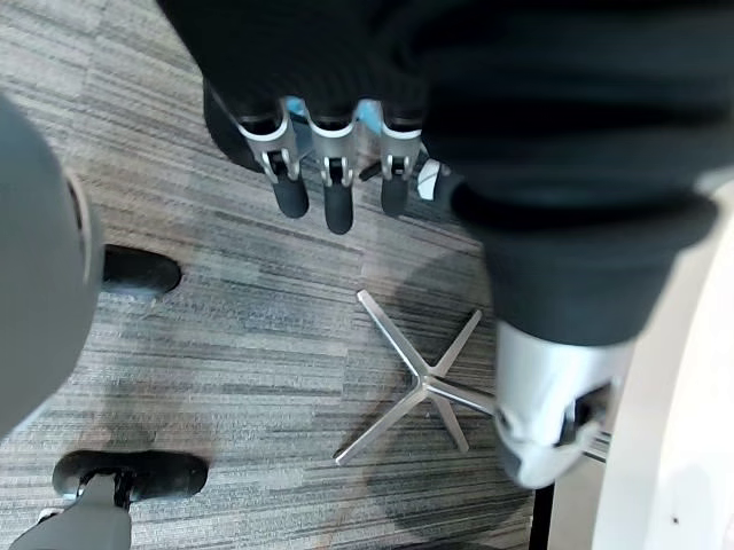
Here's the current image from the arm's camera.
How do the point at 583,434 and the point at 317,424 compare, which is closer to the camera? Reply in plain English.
Comparing the point at 583,434 and the point at 317,424, the smaller distance from the camera belongs to the point at 583,434.
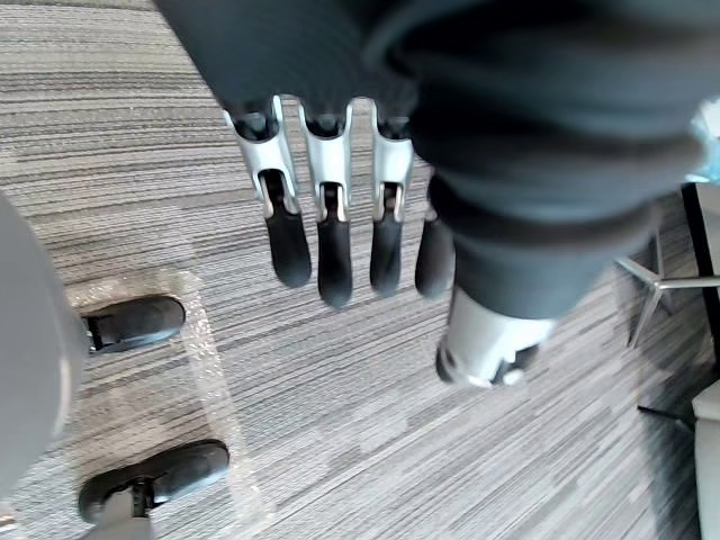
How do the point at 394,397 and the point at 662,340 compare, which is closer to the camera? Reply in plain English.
Comparing the point at 394,397 and the point at 662,340, the smaller distance from the camera belongs to the point at 394,397.
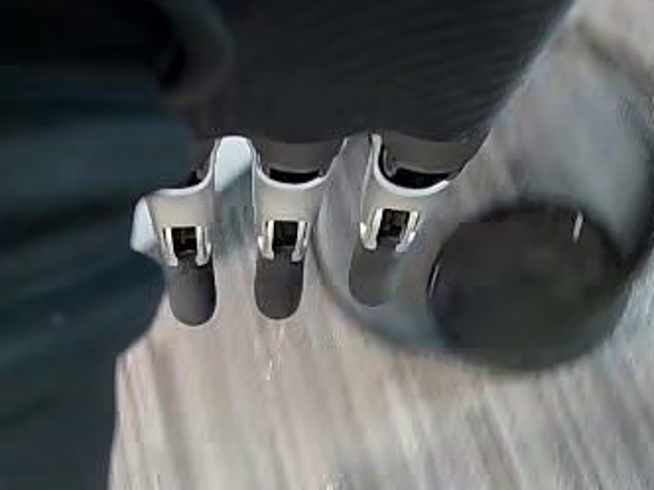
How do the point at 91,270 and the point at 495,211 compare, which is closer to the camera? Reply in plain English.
Comparing the point at 91,270 and the point at 495,211, the smaller distance from the camera belongs to the point at 91,270.
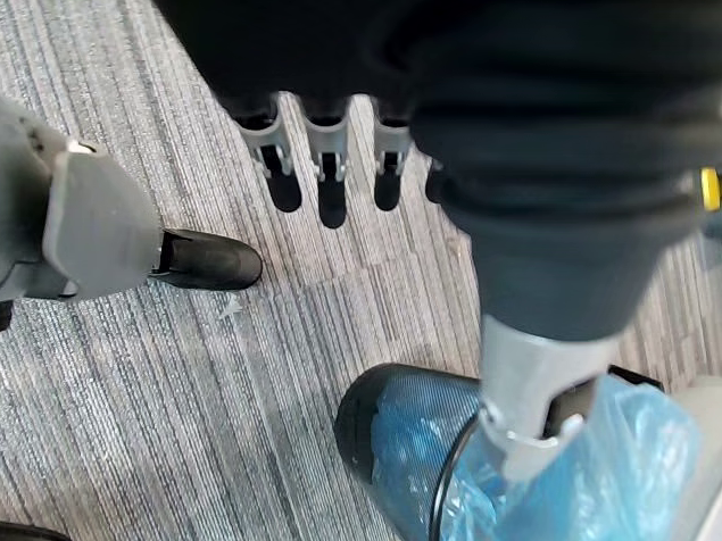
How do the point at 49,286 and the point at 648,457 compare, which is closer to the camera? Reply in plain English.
Comparing the point at 49,286 and the point at 648,457, the smaller distance from the camera belongs to the point at 49,286.
